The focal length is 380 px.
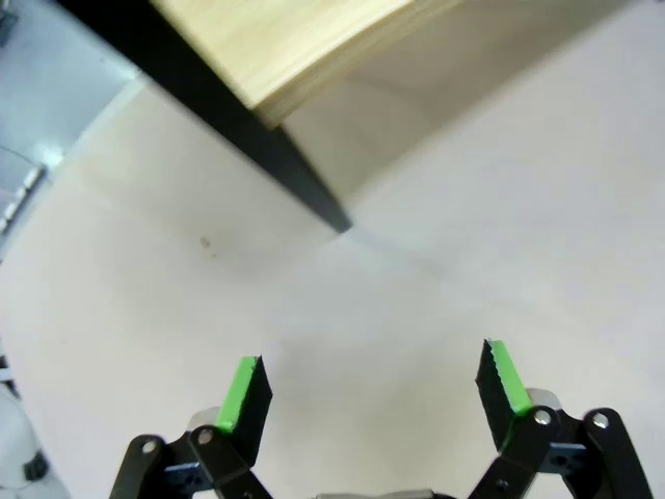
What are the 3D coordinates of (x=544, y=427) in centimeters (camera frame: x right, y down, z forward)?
(5.6, 4.6, 8.2)

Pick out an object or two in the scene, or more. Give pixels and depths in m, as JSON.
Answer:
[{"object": "leg", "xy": [250, 146], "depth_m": 0.110}]

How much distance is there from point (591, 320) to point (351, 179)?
0.646 feet

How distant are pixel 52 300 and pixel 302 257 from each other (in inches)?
10.54

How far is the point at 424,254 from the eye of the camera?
243mm

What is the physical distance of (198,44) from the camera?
10.0 cm

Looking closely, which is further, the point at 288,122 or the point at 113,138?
the point at 113,138

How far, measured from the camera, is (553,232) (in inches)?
8.92

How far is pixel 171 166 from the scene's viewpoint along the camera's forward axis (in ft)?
0.94

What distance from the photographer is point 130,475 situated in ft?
0.25

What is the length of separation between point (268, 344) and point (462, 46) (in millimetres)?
268

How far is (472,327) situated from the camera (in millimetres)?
232

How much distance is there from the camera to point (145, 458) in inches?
3.24

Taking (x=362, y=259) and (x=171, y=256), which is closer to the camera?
(x=362, y=259)

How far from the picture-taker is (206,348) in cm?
26.6

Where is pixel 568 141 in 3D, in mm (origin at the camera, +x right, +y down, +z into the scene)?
(172, -82, 228)

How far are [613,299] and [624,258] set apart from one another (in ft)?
0.10
